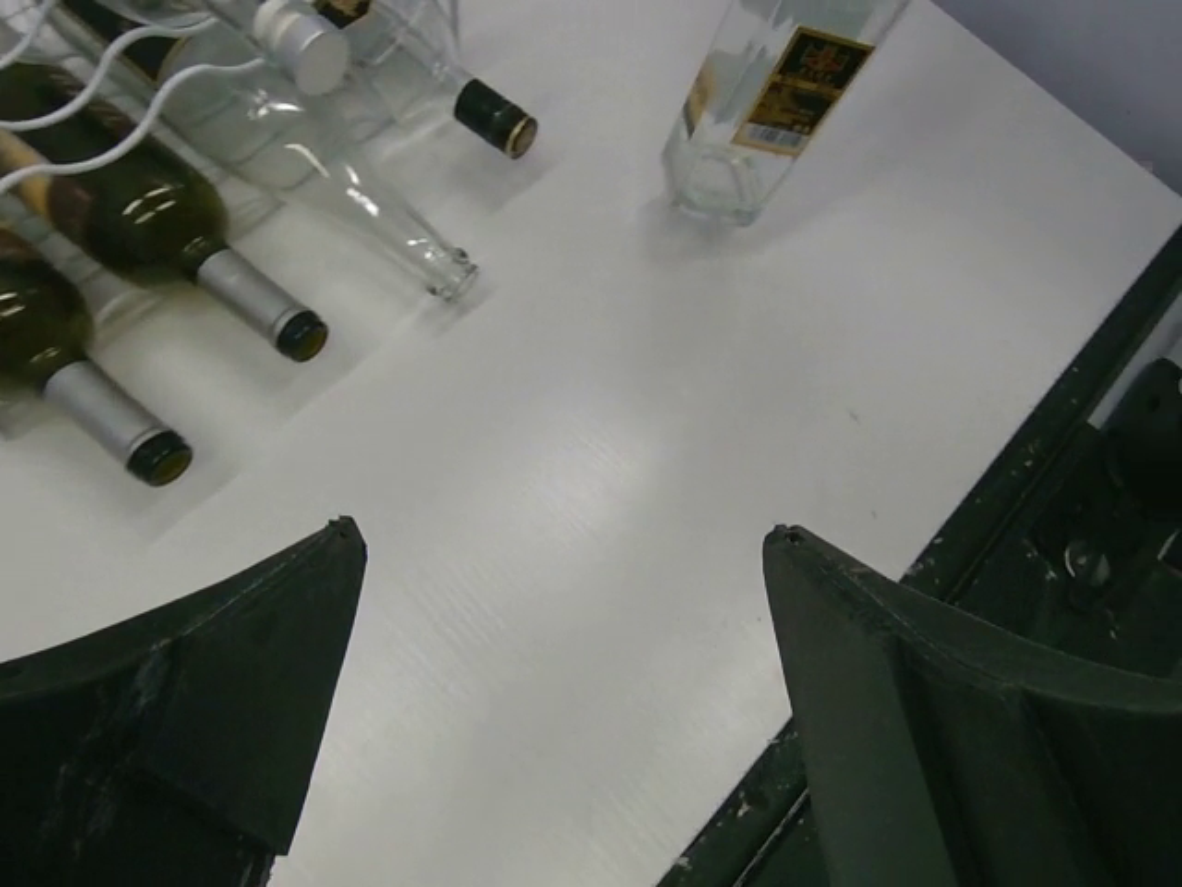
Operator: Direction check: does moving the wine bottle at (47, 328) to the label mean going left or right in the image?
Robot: right
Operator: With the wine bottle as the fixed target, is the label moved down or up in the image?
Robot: down
